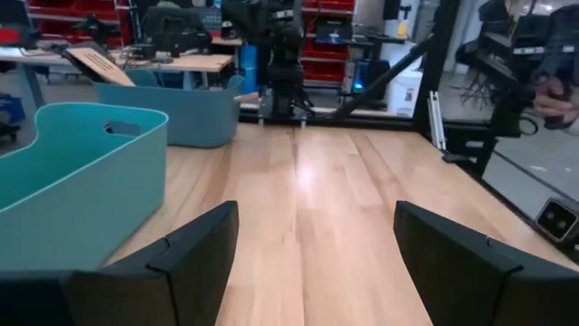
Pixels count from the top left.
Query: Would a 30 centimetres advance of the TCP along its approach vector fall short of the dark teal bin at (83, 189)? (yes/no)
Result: no
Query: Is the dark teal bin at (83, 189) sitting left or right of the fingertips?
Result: Left, judging by the image.
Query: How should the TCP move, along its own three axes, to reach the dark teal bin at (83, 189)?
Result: The gripper should go 18.3 centimetres to the left, 4.5 centimetres down and 12.3 centimetres forward.
